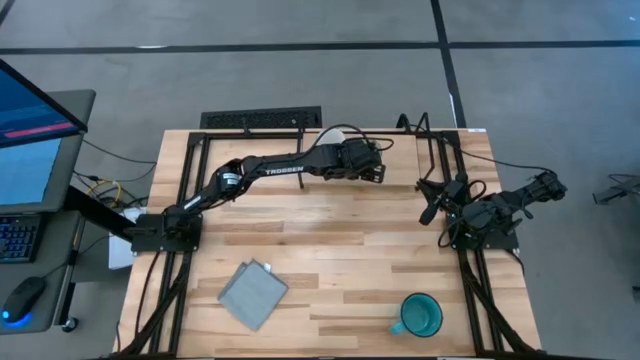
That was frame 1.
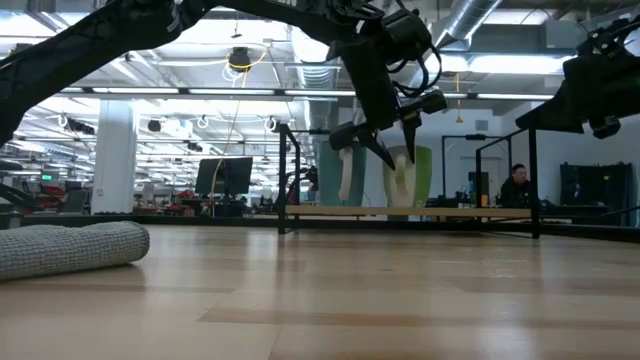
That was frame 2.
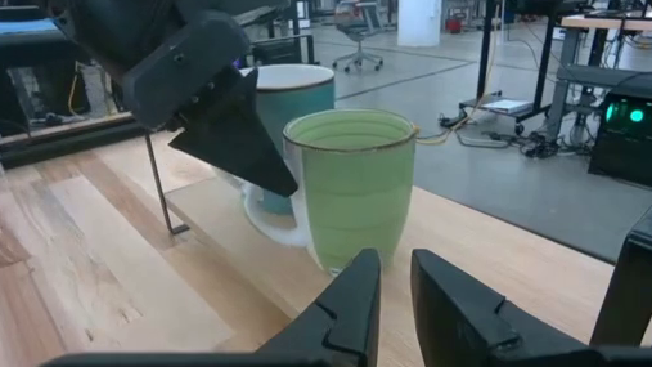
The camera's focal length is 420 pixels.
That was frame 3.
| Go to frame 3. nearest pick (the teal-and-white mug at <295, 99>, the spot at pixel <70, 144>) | The teal-and-white mug at <295, 99> |
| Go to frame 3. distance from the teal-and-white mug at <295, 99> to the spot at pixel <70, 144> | 0.525 meters |
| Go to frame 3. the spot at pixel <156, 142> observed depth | 0.700 meters |
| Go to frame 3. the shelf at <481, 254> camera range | 0.308 meters |
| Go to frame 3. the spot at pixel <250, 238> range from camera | 0.342 meters |
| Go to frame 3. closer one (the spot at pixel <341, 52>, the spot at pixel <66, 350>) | The spot at pixel <66, 350> |
